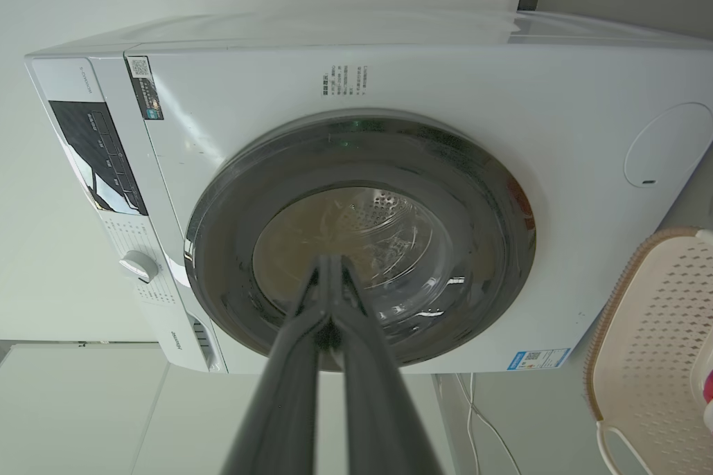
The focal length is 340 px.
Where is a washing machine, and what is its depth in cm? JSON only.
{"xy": [462, 146], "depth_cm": 36.0}
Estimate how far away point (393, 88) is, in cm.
36.2
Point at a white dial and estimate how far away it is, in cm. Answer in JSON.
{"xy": [138, 265], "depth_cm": 52.1}
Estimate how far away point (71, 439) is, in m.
1.37
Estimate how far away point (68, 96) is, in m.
0.38
